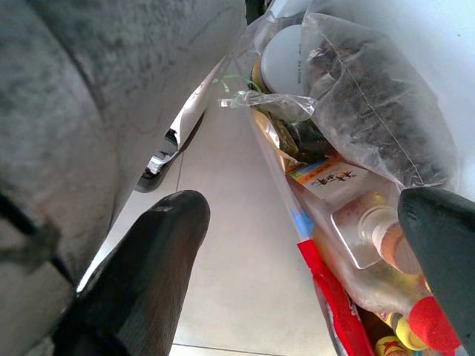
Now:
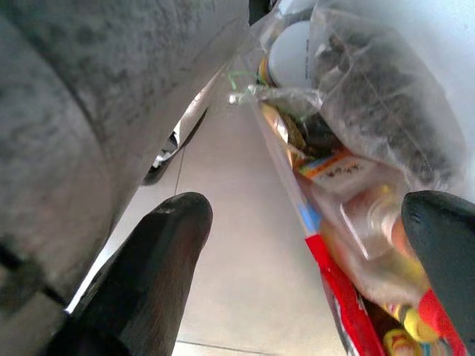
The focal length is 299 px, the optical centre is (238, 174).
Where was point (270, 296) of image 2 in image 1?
[272, 298]
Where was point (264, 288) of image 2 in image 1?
[266, 290]
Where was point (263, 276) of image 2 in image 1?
[264, 278]
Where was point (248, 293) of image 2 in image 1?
[250, 295]
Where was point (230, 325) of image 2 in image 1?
[233, 327]
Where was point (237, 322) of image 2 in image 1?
[239, 324]
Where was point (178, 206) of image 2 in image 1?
on the gripper
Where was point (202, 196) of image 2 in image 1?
on the gripper
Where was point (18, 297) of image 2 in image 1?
on the gripper
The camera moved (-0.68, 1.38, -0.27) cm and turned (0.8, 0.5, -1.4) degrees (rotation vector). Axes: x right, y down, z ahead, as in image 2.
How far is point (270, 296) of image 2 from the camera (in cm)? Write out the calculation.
Match in image 1: (272, 298)
Lens distortion: small
With the camera's turn undone = (272, 298) rotated by (-0.8, -0.5, 1.4) degrees = (266, 304)
Parallax in y = 304 - 296 = 8 px, too small to triangulate
Estimated depth ~ 61.0 cm
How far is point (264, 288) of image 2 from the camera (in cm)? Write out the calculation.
Match in image 1: (266, 290)
Lens distortion: small
With the camera's turn undone = (266, 290) rotated by (-0.8, -0.5, 1.4) degrees = (261, 295)
Parallax in y = 295 - 288 = 7 px, too small to triangulate
Estimated depth ~ 60.8 cm
